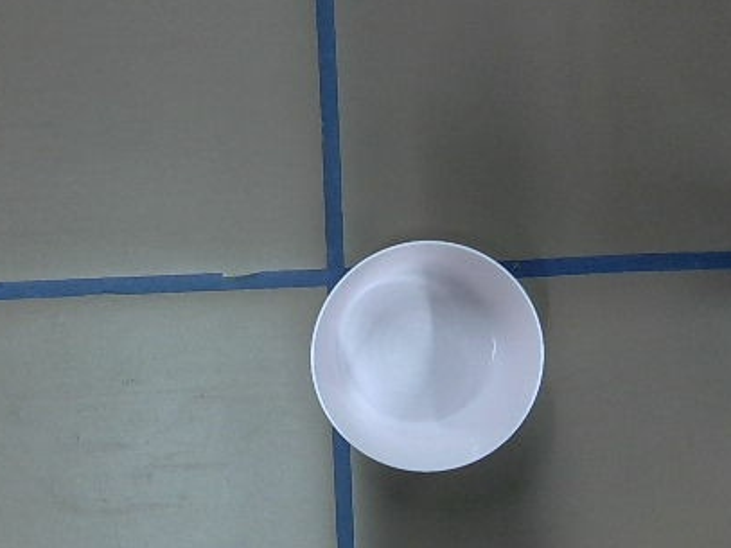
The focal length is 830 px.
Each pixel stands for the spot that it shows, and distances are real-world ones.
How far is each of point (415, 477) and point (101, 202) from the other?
23.5 centimetres

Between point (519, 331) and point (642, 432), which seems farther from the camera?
point (642, 432)

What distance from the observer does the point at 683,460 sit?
18.76 inches

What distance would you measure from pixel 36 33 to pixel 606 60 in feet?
1.022

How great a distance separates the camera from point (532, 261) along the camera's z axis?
470 mm

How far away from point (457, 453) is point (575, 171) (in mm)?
168

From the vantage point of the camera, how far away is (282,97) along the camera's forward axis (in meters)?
0.463

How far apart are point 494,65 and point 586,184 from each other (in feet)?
0.270

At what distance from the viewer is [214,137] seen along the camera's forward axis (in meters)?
0.462

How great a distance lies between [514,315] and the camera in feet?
1.446

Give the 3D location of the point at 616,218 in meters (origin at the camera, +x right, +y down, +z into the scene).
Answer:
(0.139, -0.030, 0.471)

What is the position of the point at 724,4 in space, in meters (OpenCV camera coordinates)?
(0.194, -0.145, 0.470)

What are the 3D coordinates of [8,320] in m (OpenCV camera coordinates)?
(-0.202, 0.026, 0.461)

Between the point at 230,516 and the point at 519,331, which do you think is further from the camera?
the point at 230,516

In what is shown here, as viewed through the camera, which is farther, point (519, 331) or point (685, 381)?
point (685, 381)

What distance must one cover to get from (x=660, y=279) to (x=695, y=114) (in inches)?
3.62

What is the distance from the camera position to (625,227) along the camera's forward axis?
0.472m

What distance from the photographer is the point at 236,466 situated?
469mm

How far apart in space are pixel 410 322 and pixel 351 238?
0.058m

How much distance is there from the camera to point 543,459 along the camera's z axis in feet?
1.555

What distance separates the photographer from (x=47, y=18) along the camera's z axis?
457mm
